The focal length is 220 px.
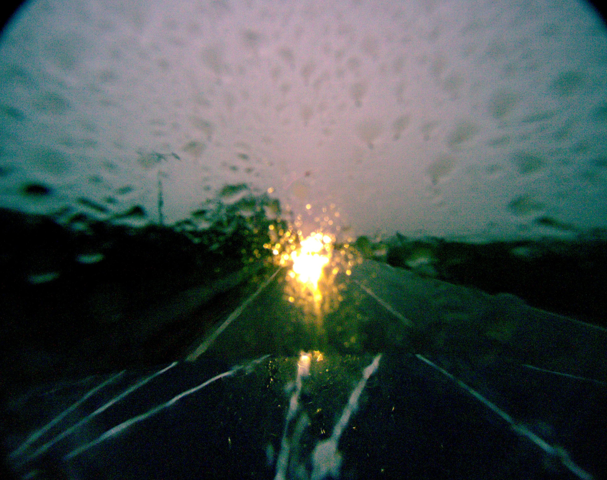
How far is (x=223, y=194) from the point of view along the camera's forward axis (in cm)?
3098

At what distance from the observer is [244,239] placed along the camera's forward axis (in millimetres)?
30297

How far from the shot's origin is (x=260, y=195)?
40461 mm

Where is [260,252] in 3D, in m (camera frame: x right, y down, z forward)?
(-6.79, 1.97, 34.53)

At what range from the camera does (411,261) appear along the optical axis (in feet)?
89.9

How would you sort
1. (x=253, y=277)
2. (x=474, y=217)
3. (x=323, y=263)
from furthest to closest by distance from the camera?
(x=323, y=263)
(x=253, y=277)
(x=474, y=217)

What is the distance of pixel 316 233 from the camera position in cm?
246

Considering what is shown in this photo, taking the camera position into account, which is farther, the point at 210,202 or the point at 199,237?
the point at 210,202

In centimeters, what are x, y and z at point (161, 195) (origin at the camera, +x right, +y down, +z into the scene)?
(-1896, -597, 2954)

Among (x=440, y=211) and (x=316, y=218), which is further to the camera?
(x=316, y=218)

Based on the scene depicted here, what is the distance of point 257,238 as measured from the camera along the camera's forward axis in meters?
36.2

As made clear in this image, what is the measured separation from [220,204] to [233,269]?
1956 centimetres

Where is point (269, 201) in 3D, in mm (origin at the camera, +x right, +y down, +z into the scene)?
(-6771, -7643, 43667)

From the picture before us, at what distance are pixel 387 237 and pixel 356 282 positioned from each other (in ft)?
22.0

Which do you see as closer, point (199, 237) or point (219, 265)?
point (219, 265)

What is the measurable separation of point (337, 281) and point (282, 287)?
244cm

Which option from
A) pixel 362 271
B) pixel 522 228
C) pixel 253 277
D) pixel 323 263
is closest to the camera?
pixel 522 228

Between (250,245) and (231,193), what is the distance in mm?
7420

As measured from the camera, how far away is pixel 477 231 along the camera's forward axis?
78.6 inches

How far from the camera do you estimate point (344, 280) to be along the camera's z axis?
30.0 ft

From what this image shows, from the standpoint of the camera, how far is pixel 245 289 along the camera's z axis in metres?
8.64

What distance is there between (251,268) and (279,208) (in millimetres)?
33230

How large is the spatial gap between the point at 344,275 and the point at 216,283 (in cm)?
643
